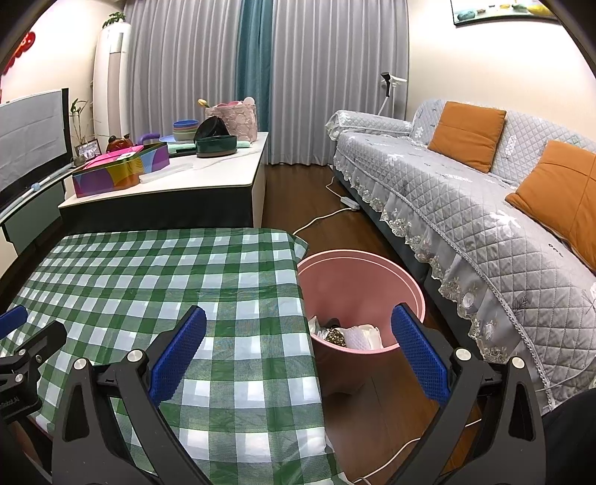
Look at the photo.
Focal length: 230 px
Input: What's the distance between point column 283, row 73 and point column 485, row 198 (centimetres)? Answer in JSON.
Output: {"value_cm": 207.2}
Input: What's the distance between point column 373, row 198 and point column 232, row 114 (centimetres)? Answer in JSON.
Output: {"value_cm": 74.3}
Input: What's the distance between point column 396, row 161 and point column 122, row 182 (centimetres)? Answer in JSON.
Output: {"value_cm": 92.8}
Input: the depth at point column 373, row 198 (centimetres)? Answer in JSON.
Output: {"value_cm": 103.7}
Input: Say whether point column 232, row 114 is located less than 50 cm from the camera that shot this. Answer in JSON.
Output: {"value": false}
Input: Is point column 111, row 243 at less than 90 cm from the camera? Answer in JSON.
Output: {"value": true}
